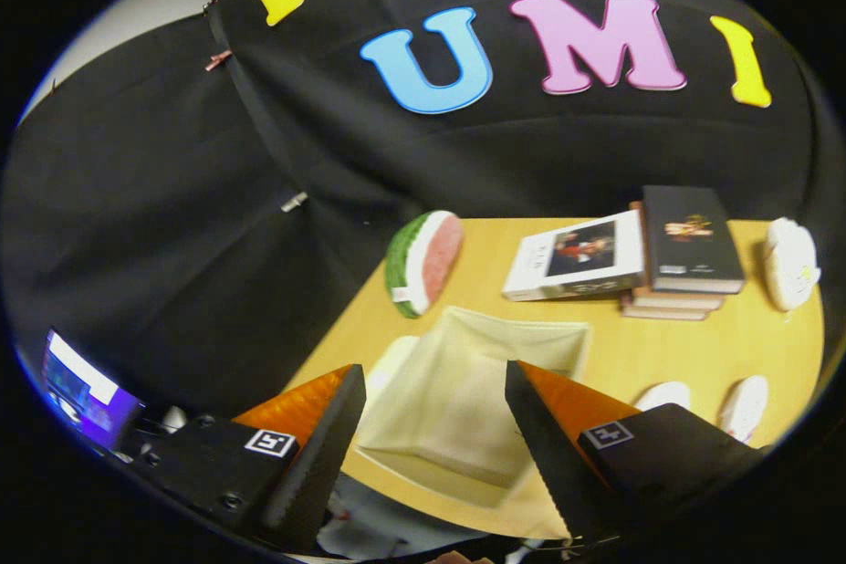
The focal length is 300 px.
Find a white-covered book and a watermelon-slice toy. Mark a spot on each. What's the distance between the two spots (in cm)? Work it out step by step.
White-covered book: at (578, 256), depth ≈ 48.9 cm
Watermelon-slice toy: at (423, 262), depth ≈ 58.9 cm
Offset in the image plane ≈ 27.6 cm
Depth offset = 58.9 - 48.9 = 10.0 cm
Straight-line distance = √(offset in the image plane² + depth offset²) = √(27.6² + 10.0²) = 29.4 cm
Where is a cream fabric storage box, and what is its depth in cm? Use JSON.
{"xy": [523, 329], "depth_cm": 33.0}
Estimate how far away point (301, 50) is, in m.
0.65
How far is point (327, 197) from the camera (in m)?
0.99
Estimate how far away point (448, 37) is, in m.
0.55
